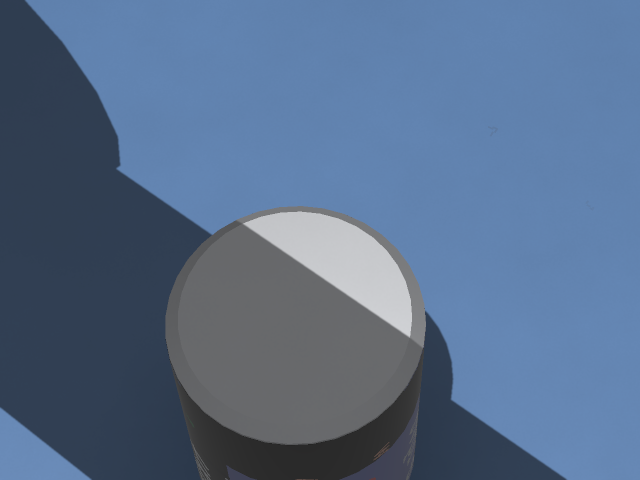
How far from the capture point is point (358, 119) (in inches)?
24.32

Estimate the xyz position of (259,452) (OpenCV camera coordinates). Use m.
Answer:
(-0.017, 0.059, 0.457)

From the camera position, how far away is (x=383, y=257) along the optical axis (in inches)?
18.41

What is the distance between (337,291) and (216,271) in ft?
0.115

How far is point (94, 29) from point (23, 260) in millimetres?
103

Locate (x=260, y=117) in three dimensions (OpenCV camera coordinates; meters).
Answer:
(-0.023, -0.046, 0.619)

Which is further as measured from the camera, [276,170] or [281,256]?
[276,170]

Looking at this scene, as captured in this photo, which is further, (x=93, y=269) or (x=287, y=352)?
(x=93, y=269)

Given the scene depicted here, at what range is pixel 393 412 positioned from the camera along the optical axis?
45.8cm

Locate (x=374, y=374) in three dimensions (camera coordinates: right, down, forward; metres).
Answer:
(0.015, 0.037, 0.451)

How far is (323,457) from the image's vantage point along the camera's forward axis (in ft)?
1.504

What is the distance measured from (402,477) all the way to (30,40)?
9.29 inches

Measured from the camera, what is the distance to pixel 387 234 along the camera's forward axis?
0.595m

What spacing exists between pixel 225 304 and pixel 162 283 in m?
0.130

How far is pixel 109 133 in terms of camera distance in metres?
0.617

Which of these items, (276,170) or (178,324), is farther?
(276,170)

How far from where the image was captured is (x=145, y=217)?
1.969 ft

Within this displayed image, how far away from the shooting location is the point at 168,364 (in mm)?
573

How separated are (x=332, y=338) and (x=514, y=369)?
13.1 cm

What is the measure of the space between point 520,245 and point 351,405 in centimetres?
16.4

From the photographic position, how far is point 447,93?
622mm
